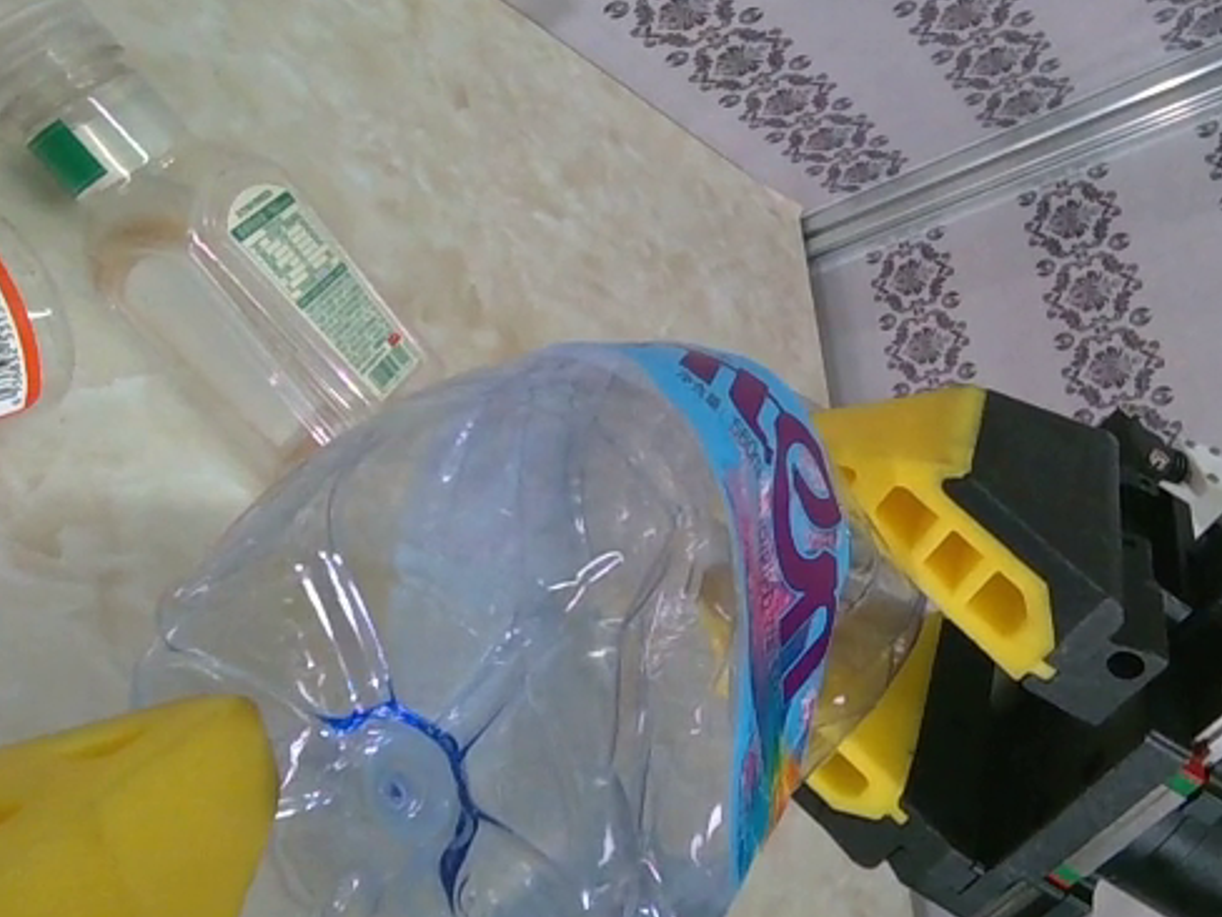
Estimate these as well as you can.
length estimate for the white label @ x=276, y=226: 7.6 centimetres
